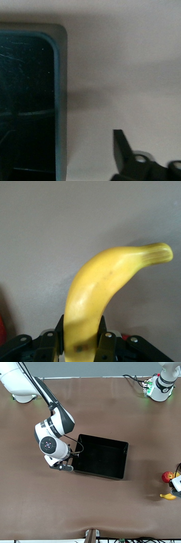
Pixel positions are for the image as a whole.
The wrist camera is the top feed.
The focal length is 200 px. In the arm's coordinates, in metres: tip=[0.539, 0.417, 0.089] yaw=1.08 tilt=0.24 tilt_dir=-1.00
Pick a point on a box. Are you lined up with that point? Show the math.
Box: at (59, 109)
Spot straight below the gripper: (77, 89)
Gap right in the picture: about -0.006 m
Gap up in the picture: about 0.020 m (measured in the arm's xy plane; from this camera angle, the point appears below the landing spot)
Picture right, in the arm's axes = (cos(yaw), sin(yaw)) = (cos(1.08), sin(1.08)) = (0.471, 0.882)
Picture up, in the arm's axes = (-sin(yaw), cos(yaw)) = (-0.882, 0.471)
Move = gap right * picture right + gap up * picture up = -0.006 * (0.471, 0.882) + 0.020 * (-0.882, 0.471) = (-0.020, 0.004) m
Goal = tip + move = (0.539, 0.417) + (-0.020, 0.004) = (0.519, 0.421) m
Distance to move = sqrt((-0.020)^2 + 0.004^2) = 0.02040 m
Lined up (within 0.02 m)? 0.02040 >= 0.02, so no
